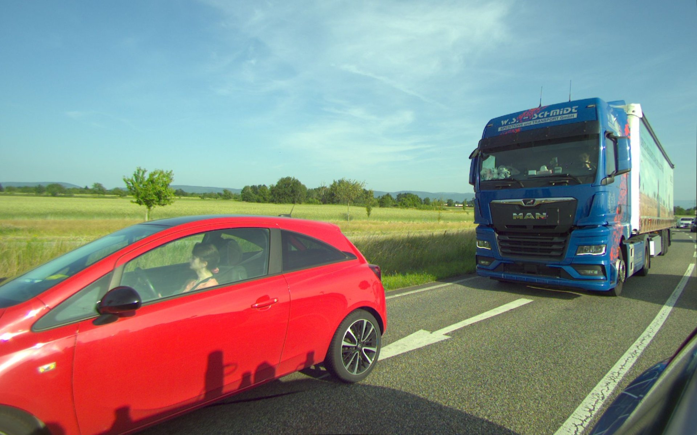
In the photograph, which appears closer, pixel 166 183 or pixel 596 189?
pixel 596 189

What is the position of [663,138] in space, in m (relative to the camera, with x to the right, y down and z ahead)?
(10.11, -2.29, 11.38)

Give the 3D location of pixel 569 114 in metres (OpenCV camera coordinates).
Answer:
(4.29, -1.81, 6.85)

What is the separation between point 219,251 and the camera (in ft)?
9.32

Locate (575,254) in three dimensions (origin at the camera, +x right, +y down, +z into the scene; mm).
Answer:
(4124, 702, 6418)

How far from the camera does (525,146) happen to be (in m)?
8.40

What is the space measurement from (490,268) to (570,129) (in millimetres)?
2970

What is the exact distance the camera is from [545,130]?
22.8ft

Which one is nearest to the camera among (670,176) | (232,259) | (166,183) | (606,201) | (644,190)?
(232,259)

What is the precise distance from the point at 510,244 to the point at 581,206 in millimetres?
1408

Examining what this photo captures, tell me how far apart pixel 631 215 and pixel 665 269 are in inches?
174

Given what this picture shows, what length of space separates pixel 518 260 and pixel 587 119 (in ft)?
9.08

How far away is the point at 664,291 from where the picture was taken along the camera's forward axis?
7178mm

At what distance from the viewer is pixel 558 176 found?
6675mm

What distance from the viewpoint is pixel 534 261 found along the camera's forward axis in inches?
271

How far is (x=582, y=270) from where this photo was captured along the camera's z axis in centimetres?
634

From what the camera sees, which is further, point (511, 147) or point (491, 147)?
point (511, 147)

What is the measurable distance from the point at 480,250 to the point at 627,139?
147 inches

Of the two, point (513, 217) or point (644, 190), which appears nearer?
point (513, 217)

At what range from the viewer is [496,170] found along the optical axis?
756 centimetres

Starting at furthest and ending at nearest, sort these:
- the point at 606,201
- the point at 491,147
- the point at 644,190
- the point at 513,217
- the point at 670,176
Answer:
the point at 670,176
the point at 644,190
the point at 491,147
the point at 513,217
the point at 606,201

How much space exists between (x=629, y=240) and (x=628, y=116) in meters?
2.67

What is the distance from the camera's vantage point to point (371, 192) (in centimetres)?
4967
